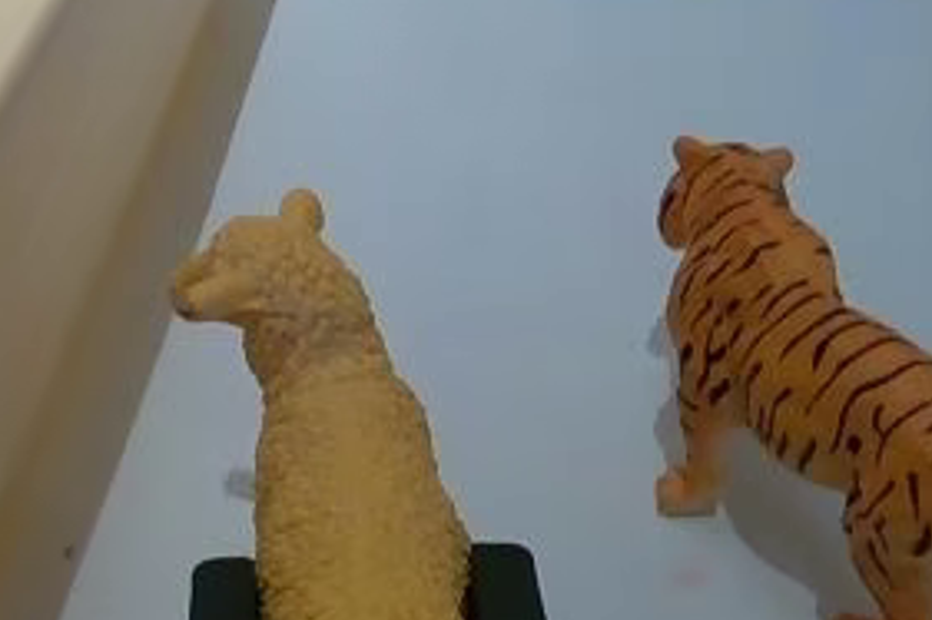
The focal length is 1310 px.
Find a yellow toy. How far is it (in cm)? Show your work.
Location: (359, 538)
Opposite edges: (258, 546), (453, 506)
Apparent span = √((453 - 258)² + (546 - 506)²) = 199 px
Actual span ≈ 2.6 cm
Distance = focal length × actual span / apparent span = 1310 × 2.6 / 199 = 17.1 cm
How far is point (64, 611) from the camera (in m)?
0.221
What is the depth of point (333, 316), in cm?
18.0
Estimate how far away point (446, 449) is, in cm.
24.6
